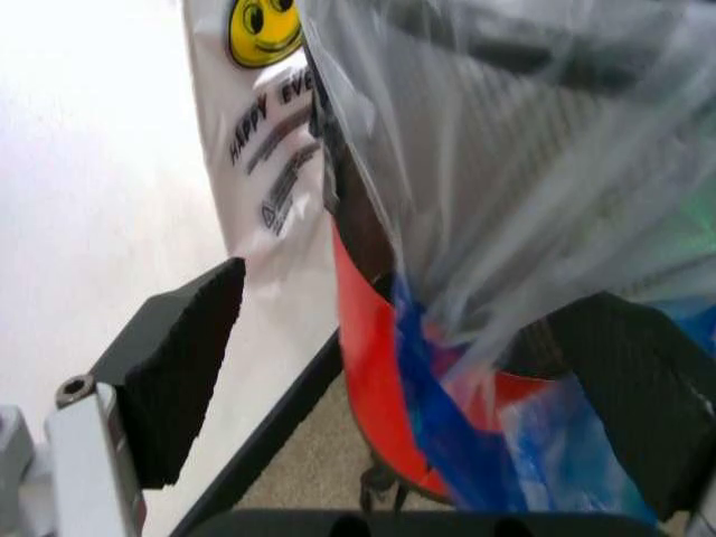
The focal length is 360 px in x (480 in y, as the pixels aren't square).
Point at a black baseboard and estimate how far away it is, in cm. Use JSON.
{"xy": [270, 436], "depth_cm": 50.0}
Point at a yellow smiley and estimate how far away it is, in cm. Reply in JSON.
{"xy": [264, 27], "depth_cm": 35.4}
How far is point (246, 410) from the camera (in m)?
0.471
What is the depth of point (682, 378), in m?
0.073
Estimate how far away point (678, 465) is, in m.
0.073
